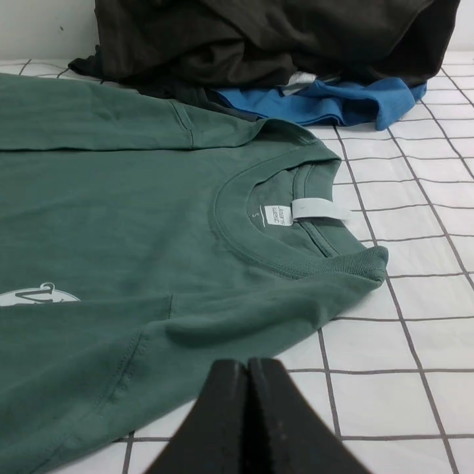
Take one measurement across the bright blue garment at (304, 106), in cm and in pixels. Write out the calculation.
Actual size ≈ 16.8 cm
Edges: (236, 109), (415, 102)
Apparent size = √((415 − 236)² + (109 − 102)²) = 179 px
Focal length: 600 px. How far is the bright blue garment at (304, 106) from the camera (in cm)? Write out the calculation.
Depth = focal length × actual size ÷ apparent size = 600 × 16.8 ÷ 179 = 56.3 cm
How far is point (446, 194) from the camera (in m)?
0.461
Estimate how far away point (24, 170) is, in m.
0.490
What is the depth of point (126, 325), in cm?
34.0
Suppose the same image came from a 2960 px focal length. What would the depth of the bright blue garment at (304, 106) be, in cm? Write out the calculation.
Depth = focal length × actual size ÷ apparent size = 2960 × 16.8 ÷ 179 = 277.8 cm
